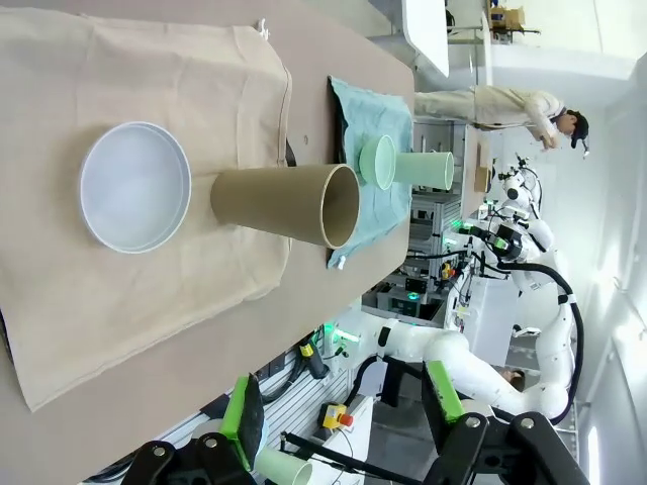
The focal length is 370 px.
I need to know if the white bowl @ x=134, y=187 is closer than 53 centimetres to the camera.
Yes
Where along the depth axis is the spot at pixel x=571, y=195, counting from the camera?
Around 364.4 centimetres
Figure out whether the spot at pixel x=97, y=320 or the spot at pixel x=45, y=90 is nearer the camera.
The spot at pixel x=45, y=90
What distance separates the spot at pixel x=122, y=173 from the camera?
Around 32.1 centimetres
What is the distance between the camera and the spot at pixel x=63, y=67?
Around 24.7 centimetres
Give me the depth of the spot at pixel x=484, y=62.
Around 325.6 centimetres
depth from camera for the spot at pixel x=103, y=112
Around 30.3 centimetres
How far is it from the spot at pixel x=103, y=112 over to the white bowl @ x=134, y=187?
Around 8.4 centimetres
